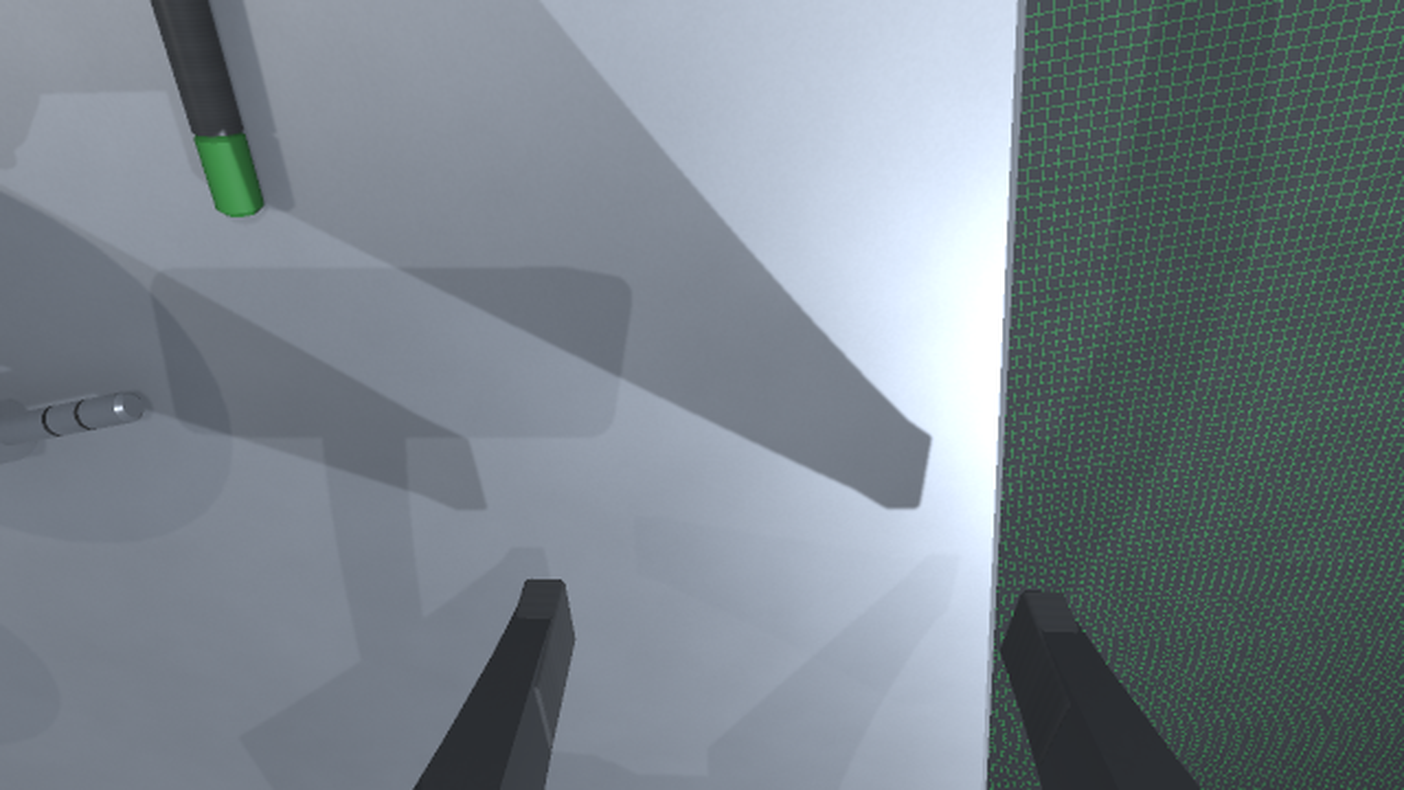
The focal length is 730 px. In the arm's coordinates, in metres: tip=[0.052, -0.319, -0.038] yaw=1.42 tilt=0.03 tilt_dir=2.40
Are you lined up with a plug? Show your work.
Plug: at (62, 420)
Where the gripper would land: (779, 529)
Offset right in the picture ~ -0.143 m
Offset up in the picture ~ 0.038 m
Picture right, in the arm's axes = (cos(yaw), sin(yaw)) = (cos(1.42), sin(1.42)) = (0.150, 0.989)
Picture up, in the arm's axes = (-sin(yaw), cos(yaw)) = (-0.989, 0.150)
Move = offset right * picture right + offset up * picture up = -0.143 * (0.150, 0.989) + 0.038 * (-0.989, 0.150) = (-0.059, -0.136) m
Target = tip + move = (0.052, -0.319) + (-0.059, -0.136) = (-0.007, -0.455) m
Distance to move = sqrt((-0.059)**2 + (-0.136)**2) = 0.148 m
Lined up (within 0.02 m)? 0.148 >= 0.02, so no
